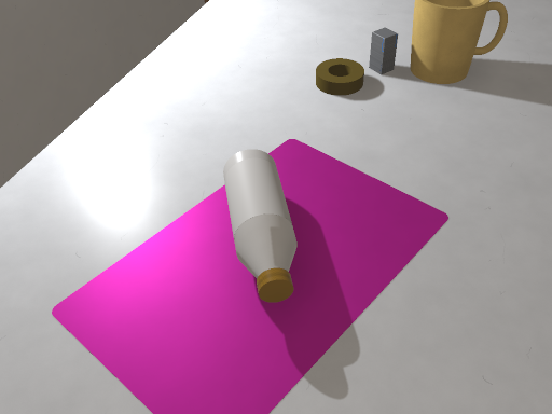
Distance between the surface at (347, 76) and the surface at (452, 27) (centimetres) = 14.1
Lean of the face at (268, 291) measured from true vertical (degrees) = 0
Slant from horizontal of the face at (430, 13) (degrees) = 88
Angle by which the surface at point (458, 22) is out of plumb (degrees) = 2
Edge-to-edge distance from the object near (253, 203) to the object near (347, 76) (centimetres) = 19.7
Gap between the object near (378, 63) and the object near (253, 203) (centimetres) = 27.0
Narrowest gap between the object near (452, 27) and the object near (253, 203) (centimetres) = 28.7
